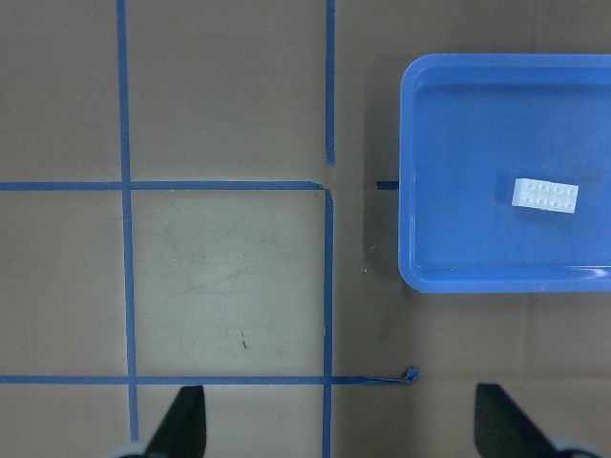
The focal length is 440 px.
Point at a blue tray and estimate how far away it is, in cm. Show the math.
Location: (491, 119)
Edges: (505, 54), (505, 291)
Size in pixels = 291 - 54 = 237 px
Actual size: about 26.4 cm
Depth = focal length * actual size / size in pixels = 440 * 26.4 / 237 = 49.0 cm
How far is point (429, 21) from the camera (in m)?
0.512
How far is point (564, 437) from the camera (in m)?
0.555
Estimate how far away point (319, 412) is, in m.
0.552
